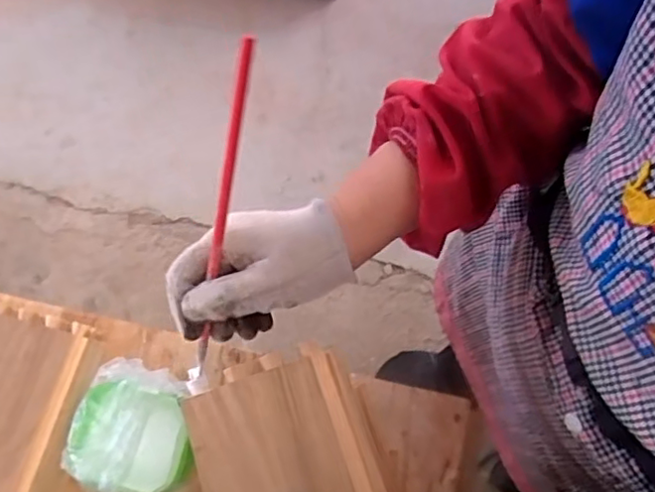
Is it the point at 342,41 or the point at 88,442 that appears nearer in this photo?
the point at 88,442

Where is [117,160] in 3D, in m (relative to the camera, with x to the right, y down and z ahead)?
(-0.507, -0.208, 1.479)

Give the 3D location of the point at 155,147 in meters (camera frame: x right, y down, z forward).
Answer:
(-0.421, -0.242, 1.497)

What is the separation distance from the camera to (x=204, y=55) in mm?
1589

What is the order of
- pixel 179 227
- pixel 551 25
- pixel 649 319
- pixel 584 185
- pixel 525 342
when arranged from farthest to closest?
pixel 179 227, pixel 525 342, pixel 551 25, pixel 584 185, pixel 649 319

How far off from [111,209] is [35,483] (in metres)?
1.007

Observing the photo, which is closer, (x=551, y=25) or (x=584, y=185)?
(x=584, y=185)

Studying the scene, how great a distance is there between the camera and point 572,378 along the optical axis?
15.56 inches

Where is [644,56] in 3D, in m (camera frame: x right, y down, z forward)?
(0.132, -0.079, 0.254)

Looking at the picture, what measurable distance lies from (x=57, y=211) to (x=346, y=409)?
1228mm

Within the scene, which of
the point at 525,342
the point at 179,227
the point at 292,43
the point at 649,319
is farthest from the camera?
the point at 292,43

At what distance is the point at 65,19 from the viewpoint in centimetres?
160.7

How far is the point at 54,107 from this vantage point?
1.515 metres

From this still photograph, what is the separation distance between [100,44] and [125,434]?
4.401 ft

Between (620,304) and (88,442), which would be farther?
(88,442)

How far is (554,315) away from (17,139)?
57.41 inches

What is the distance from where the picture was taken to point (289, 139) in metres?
1.519

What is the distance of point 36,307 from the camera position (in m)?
0.600

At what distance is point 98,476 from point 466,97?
0.395m

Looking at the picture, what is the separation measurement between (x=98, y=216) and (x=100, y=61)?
1.355ft

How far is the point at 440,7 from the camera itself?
5.495 feet

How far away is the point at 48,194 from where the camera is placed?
1.461 m

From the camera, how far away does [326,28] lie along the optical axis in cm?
161.1
